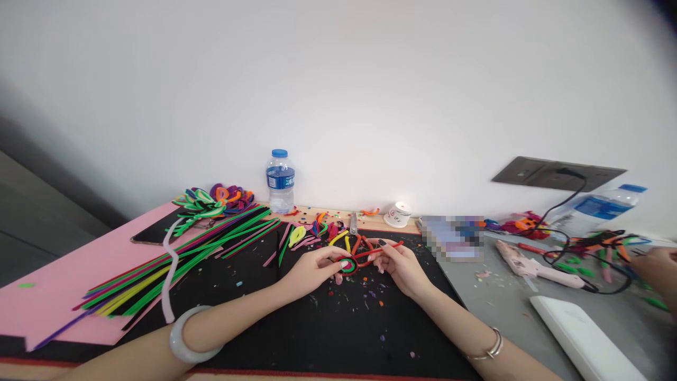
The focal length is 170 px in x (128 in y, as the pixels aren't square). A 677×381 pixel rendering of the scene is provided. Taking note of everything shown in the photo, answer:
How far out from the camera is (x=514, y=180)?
407 millimetres

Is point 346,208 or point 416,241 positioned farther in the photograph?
point 346,208

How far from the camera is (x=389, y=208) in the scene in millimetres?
504

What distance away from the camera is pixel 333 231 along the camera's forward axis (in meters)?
0.408

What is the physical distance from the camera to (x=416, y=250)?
407 mm

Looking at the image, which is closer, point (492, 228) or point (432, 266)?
point (432, 266)

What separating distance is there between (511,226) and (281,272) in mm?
630

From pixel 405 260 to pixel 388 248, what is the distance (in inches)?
1.39

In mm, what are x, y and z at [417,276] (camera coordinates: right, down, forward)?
(128, 185, 271)

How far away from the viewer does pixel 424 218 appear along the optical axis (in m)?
0.463

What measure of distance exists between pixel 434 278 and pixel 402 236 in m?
0.127

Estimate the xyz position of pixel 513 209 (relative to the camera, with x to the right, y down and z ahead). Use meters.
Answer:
(0.539, 0.076, 0.515)

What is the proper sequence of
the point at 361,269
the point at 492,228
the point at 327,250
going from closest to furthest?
the point at 327,250 → the point at 361,269 → the point at 492,228

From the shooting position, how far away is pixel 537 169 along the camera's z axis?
380 millimetres

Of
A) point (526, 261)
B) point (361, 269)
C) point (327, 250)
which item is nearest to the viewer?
point (327, 250)

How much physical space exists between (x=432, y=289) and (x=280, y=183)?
0.377m

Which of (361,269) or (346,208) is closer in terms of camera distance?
(361,269)

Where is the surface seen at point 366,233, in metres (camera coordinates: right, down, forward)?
(0.072, 0.147, 0.436)

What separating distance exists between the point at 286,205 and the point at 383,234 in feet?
0.916

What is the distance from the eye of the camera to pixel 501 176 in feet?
1.309

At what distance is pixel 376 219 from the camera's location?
0.497m

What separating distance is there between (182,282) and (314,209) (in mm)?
316

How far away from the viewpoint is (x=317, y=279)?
264mm
